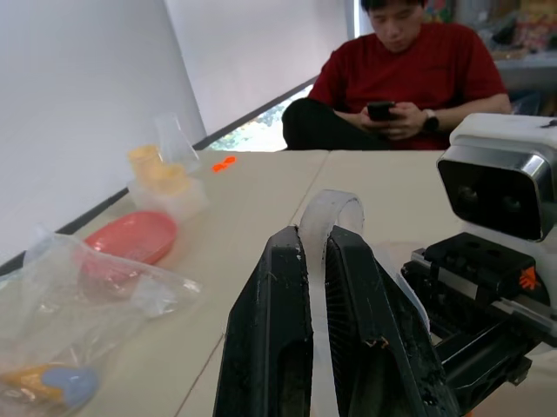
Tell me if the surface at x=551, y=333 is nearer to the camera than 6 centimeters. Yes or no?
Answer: no
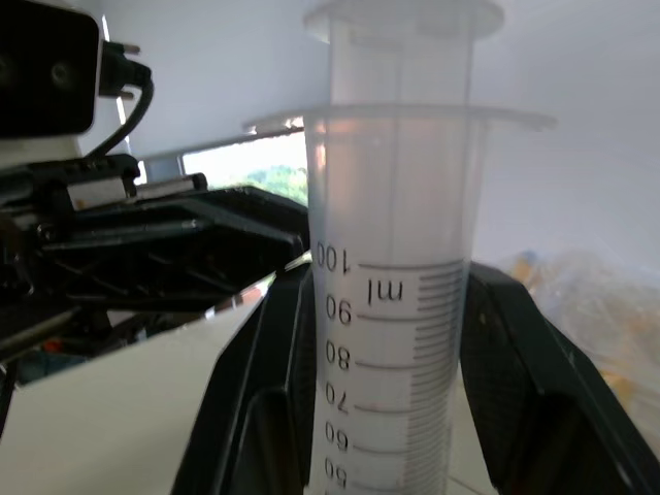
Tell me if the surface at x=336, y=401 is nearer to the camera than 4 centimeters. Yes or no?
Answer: no
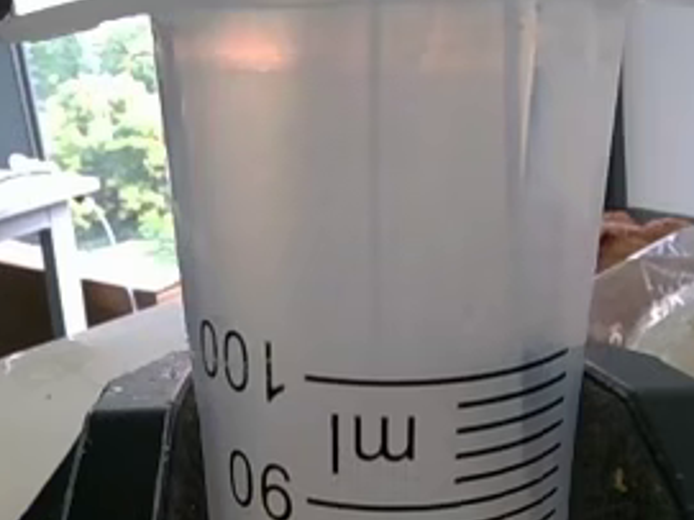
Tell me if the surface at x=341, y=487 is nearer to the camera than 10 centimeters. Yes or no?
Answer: yes
